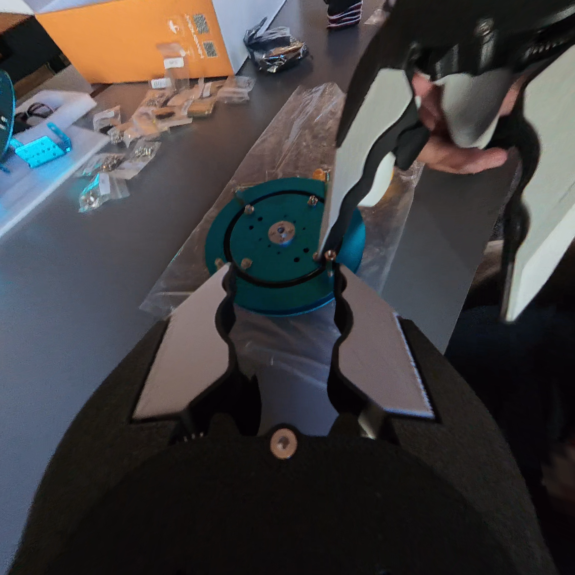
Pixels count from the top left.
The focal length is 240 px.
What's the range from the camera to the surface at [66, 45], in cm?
Around 36.6 cm.
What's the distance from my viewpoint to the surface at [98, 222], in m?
Looks like 0.257 m.
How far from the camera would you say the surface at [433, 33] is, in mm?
I'd estimate 108 mm.
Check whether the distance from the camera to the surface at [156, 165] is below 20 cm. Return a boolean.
False
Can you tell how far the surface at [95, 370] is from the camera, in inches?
Around 7.2 in.
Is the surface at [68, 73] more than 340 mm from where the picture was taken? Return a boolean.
True
